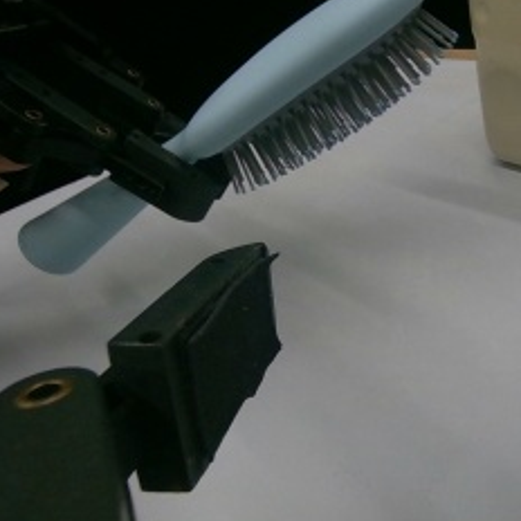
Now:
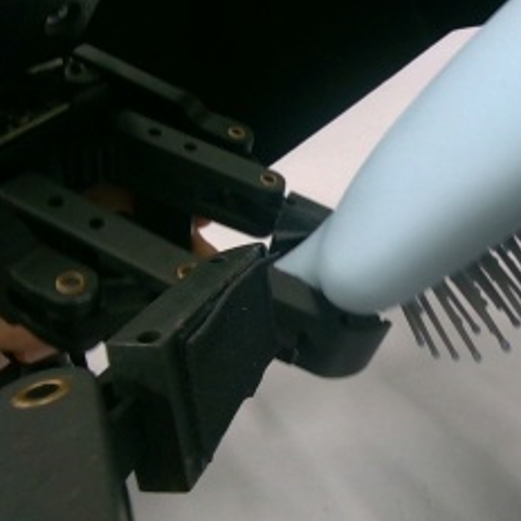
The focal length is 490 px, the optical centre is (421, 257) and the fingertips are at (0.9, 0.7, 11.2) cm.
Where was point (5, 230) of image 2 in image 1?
out of view
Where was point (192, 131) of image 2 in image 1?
[104, 64]
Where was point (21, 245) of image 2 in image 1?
[5, 88]
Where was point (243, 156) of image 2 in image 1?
[138, 87]
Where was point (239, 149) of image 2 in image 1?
[135, 82]
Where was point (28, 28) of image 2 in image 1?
out of view
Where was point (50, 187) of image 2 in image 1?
[17, 67]
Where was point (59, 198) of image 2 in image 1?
[23, 74]
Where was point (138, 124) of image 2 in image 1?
[68, 50]
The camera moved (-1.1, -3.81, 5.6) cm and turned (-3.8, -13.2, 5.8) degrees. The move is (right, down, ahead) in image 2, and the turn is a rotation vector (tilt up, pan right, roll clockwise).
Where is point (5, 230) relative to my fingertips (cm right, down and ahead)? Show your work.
In image 1: out of view, so can't triangulate
Depth ≈ 8.2 cm
Right of the camera = (x - centre x) * depth / focal length = (5 - 421) * 8.2 / 490 = -7.0 cm
Down from the camera = (y - centre y) * depth / focal length = (230 - 257) * 8.2 / 490 = -0.5 cm
From the fingertips = (right, down, depth) - fingertips = (-7.0, -0.5, 8.2) - (0.9, 0.7, 11.2) = (-7.9, -1.2, -3.0) cm
Would the fingertips close on that exact spot? no
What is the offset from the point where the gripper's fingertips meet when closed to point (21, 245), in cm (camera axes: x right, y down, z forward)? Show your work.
In image 1: (5, 88)
Lens distortion: small
Corrected for the turn = (5, 88) rotated by (3.8, 13.2, -5.8) degrees = (150, 112)
Shift in y = 112 - 245 = -133 px
Pixels from centre = 112 - 257 = -145 px
Depth = (focal length * move down - pixels from centre * move ahead) / shift = (490 * (-3.81) - (-145) * 5.6) / (-133) = (-1866.9 - (-812)) / (-133) = -1054.9 / (-133) = 7.9 cm
Right of the camera = (x - centre x) * depth / focal length = (21 - 421) * 7.9 / 490 = -6.4 cm
Down from the camera = (y - centre y) * depth / focal length = (245 - 257) * 7.9 / 490 = -0.2 cm
From the fingertips = (right, down, depth) - fingertips = (-6.4, -0.2, 7.9) - (0.9, 0.7, 11.2) = (-7.3, -0.9, -3.3) cm
Would the fingertips close on that exact spot? no
